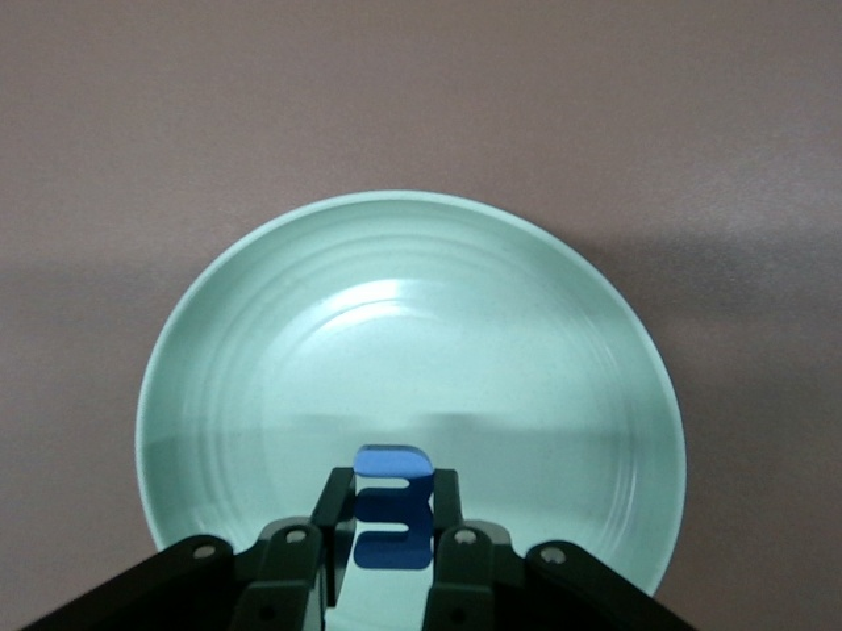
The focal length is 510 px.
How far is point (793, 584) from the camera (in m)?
0.200
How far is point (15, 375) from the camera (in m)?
0.225
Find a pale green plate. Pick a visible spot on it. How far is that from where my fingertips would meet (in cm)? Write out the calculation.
Where the fingertips would meet: pixel (393, 513), depth ≈ 16.4 cm
Pale green plate: pixel (425, 321), depth ≈ 19.8 cm
Forward = object depth - fingertip depth = 19.8 - 16.4 = 3.4 cm
Right of the fingertips ≈ 1.1 cm
Down from the fingertips ≈ -6.2 cm
Total distance = √(forward² + right² + down²) = √(3.4² + 1.1² + (-6.2)²) = 7.2 cm
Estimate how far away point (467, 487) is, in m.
0.204
